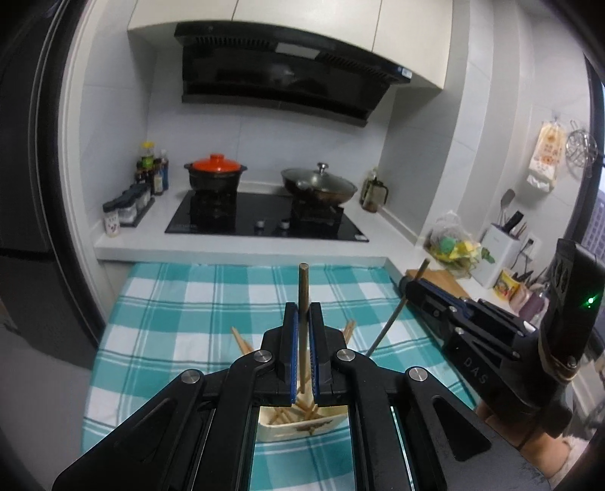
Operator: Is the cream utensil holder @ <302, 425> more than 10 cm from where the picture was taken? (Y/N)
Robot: Y
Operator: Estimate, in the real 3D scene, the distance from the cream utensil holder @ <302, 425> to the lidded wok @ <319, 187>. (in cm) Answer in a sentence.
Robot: The segment joining the cream utensil holder @ <302, 425> and the lidded wok @ <319, 187> has a length of 73.4 cm.
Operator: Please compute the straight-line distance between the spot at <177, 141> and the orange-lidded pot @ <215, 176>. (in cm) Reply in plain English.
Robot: Straight-line distance, the spot at <177, 141> to the orange-lidded pot @ <215, 176>: 42.3 cm.
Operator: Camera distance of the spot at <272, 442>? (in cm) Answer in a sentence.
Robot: Measured from the camera, the spot at <272, 442> is 29.6 cm away.
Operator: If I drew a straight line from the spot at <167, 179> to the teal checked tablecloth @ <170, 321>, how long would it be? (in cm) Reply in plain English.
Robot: Straight-line distance, the spot at <167, 179> to the teal checked tablecloth @ <170, 321>: 79.2 cm.
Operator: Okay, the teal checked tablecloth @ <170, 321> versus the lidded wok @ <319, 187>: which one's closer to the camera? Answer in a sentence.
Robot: When the teal checked tablecloth @ <170, 321> and the lidded wok @ <319, 187> are compared by distance to the camera, the closer is the teal checked tablecloth.
